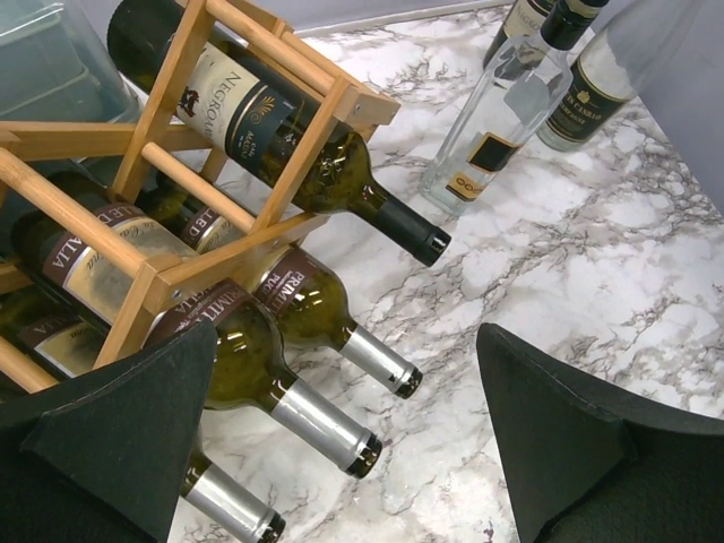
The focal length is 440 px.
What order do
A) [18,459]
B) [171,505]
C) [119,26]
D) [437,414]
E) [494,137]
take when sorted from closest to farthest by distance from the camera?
[18,459] < [171,505] < [119,26] < [494,137] < [437,414]

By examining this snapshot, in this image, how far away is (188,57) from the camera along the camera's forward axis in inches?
11.20

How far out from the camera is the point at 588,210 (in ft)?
1.892

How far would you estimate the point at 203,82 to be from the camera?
0.308 meters

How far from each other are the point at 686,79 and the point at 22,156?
80.9cm

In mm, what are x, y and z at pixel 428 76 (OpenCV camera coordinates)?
(85, -273, 600)

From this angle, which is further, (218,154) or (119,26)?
(218,154)

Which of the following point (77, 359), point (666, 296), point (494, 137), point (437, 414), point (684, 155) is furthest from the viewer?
point (684, 155)

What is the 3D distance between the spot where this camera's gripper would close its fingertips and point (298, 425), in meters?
0.139

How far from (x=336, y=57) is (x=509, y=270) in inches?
14.03

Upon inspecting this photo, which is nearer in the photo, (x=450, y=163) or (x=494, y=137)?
(x=494, y=137)

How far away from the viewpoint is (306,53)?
0.361 meters

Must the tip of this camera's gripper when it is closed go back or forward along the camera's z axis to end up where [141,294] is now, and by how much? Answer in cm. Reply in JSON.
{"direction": "forward", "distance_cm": 5.3}

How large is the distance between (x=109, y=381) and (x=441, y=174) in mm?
428

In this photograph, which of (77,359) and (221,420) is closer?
(77,359)

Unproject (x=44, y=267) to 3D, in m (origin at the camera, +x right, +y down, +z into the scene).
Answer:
(-0.183, -0.005, 0.250)

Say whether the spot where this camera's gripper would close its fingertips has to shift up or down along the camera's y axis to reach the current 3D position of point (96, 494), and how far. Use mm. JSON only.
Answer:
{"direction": "down", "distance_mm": 23}

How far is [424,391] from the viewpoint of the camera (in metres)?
0.451

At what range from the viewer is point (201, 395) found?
13.8 centimetres

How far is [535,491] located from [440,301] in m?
0.393

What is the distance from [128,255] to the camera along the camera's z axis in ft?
0.668

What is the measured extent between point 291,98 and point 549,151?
0.418m

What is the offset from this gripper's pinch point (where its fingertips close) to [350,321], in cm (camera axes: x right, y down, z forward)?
(-0.6, 1.8, 21.5)

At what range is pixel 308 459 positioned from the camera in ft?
1.337

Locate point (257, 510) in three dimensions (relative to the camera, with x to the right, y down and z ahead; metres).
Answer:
(-0.075, 0.162, 0.305)

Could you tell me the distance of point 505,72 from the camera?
1.156ft
